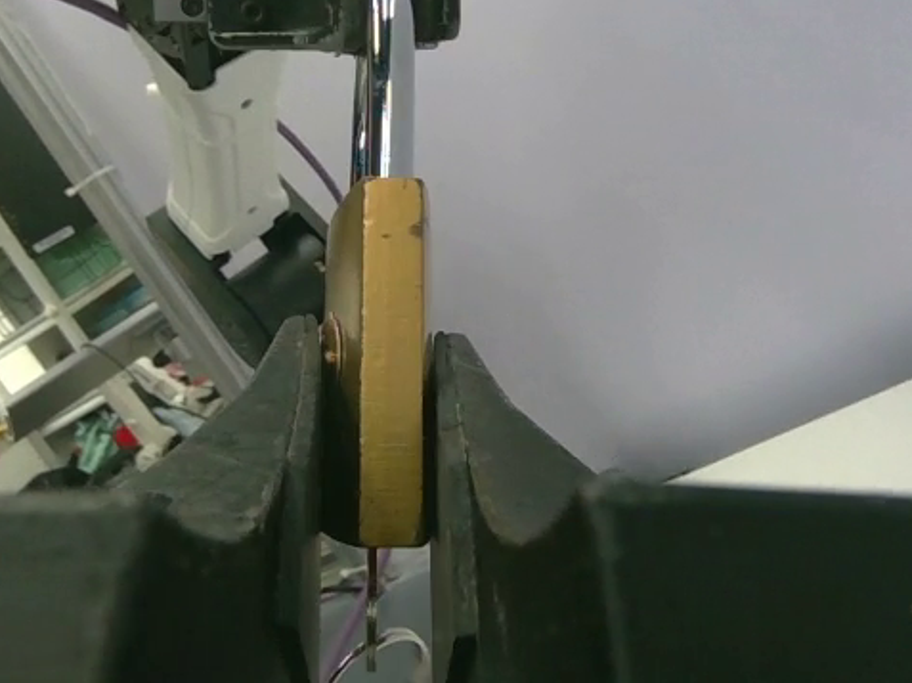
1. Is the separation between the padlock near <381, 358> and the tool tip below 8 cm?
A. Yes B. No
A
